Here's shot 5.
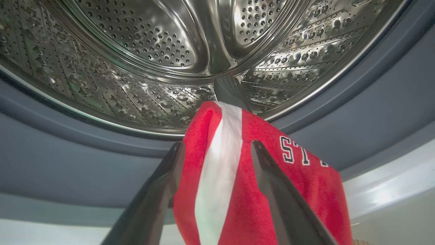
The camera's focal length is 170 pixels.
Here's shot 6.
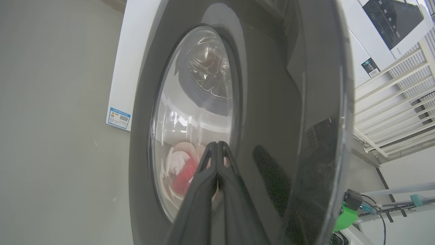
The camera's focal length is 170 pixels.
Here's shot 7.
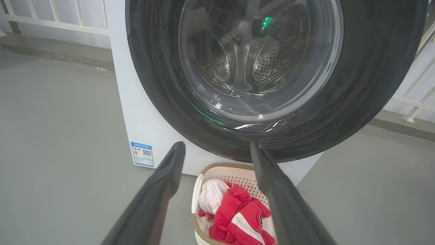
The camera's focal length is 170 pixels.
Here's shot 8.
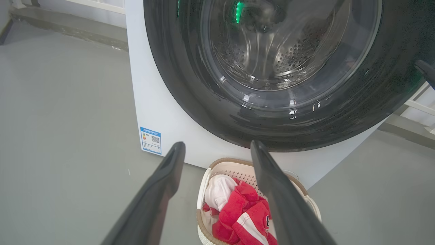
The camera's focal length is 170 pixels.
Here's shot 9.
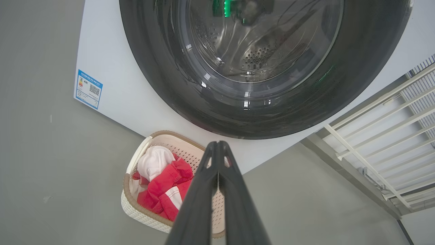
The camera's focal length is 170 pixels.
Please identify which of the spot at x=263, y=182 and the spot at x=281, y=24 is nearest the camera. Pretty sure it's the spot at x=281, y=24.
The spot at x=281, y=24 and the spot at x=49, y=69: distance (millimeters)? About 685 millimetres, straight-line.
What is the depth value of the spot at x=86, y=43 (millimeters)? The spot at x=86, y=43 sits about 389 millimetres away.
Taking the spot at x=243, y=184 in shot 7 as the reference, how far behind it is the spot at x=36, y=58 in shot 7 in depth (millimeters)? Approximately 456 millimetres.
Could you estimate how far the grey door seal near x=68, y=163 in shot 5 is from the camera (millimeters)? That's 140 millimetres.
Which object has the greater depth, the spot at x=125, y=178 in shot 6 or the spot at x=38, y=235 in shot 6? The spot at x=125, y=178 in shot 6 is farther.
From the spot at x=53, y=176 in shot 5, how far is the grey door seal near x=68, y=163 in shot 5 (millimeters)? Around 14 millimetres, point to point.
